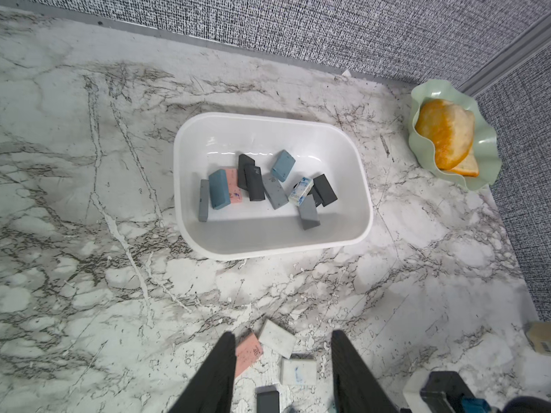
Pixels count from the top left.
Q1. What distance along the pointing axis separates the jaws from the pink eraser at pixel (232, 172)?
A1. ~23.5 cm.

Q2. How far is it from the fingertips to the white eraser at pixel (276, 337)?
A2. ~19.9 cm.

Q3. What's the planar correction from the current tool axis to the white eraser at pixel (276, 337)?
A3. 0.4 cm to the left; 16.1 cm down.

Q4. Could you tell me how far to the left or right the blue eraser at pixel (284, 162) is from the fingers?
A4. 0.8 cm to the right.

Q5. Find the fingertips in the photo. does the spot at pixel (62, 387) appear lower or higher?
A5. Lower.

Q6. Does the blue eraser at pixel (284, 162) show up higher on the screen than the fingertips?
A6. Yes.

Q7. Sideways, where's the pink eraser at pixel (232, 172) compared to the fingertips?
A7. 6.3 cm to the left.

